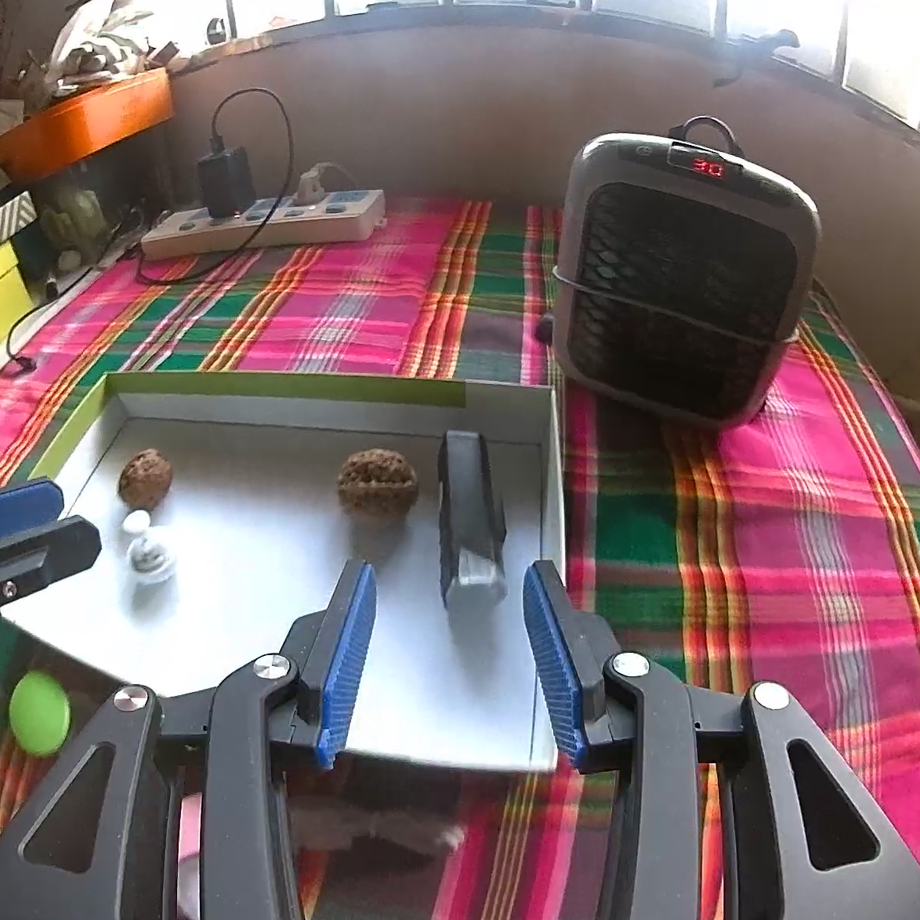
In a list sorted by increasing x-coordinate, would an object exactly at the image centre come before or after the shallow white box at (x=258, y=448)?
after
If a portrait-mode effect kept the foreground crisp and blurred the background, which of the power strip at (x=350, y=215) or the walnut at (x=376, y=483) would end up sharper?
the walnut
